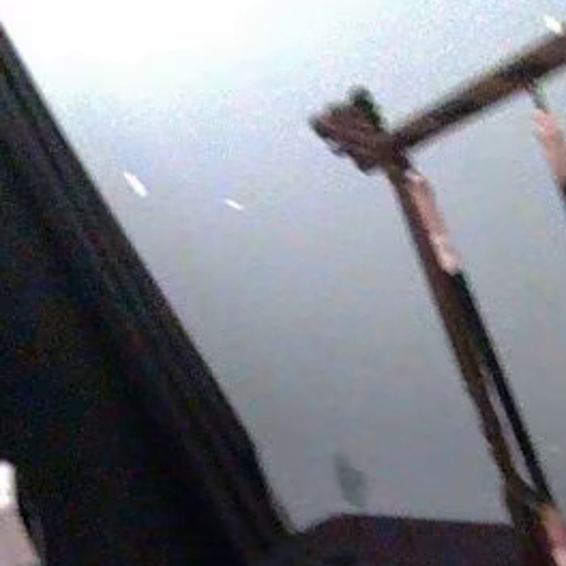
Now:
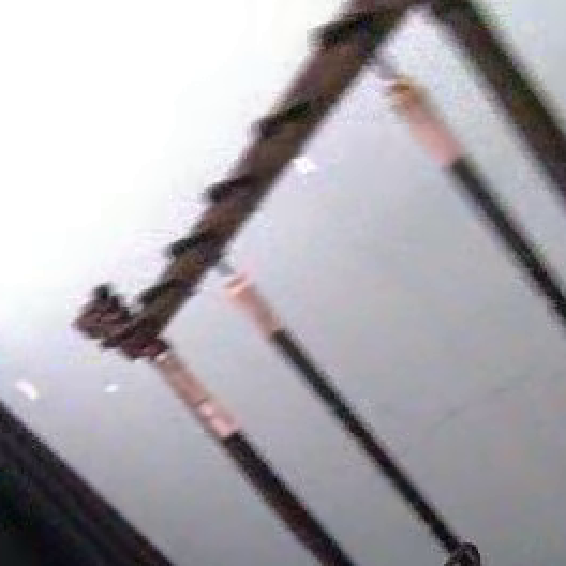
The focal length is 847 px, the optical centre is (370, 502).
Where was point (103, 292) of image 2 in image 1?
[361, 96]
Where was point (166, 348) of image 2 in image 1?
[409, 167]
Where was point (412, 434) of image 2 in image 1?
[550, 329]
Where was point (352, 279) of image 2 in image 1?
hidden
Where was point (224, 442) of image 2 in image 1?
[440, 278]
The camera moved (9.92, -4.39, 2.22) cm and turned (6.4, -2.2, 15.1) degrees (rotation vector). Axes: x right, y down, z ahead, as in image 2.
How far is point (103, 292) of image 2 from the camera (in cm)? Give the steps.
Match in image 1: (361, 96)
Lens distortion: small
With the camera's turn undone = (361, 96) rotated by (-6.4, 2.2, -15.1) degrees = (304, 218)
Disparity in x = 304 - 103 = 201 px
Pixels from centre = 304 - 370 = -66 px
Depth = (focal length * move right - pixels from centre * move ahead) / disparity = (847 * 9.92 - (-66) * 2.22) / 201 = (8402.24 - (-146.52)) / 201 = 8548.76 / 201 = 42.5 cm
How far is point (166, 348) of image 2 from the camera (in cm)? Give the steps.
Match in image 1: (409, 167)
Lens distortion: small
With the camera's turn undone = (409, 167) rotated by (-6.4, 2.2, -15.1) degrees = (366, 268)
Disparity in x = 366 - 166 = 200 px
Pixels from centre = 366 - 370 = -4 px
Depth = (focal length * move right - pixels from centre * move ahead) / disparity = (847 * 9.92 - (-4) * 2.22) / 200 = (8402.24 - (-8.88)) / 200 = 8411.12 / 200 = 42.1 cm
